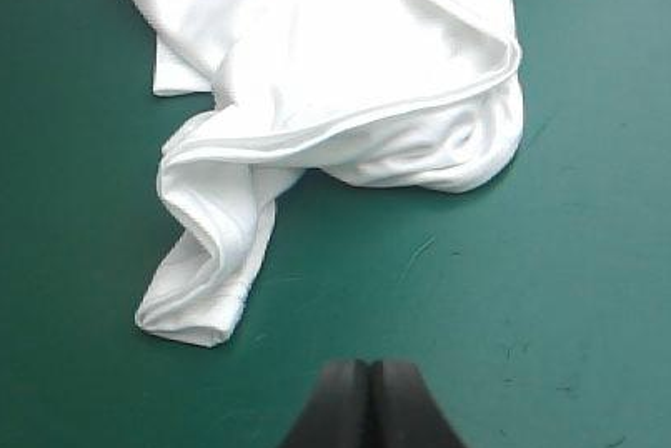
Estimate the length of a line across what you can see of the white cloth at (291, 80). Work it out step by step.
Real size ≈ 17.2 cm
Opposite edges: (156, 92), (518, 62)
Size in the image = sqrt((518 - 156)^2 + (92 - 62)^2) = 363 px
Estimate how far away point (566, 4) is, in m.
0.434
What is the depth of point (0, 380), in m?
0.297
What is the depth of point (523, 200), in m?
0.342
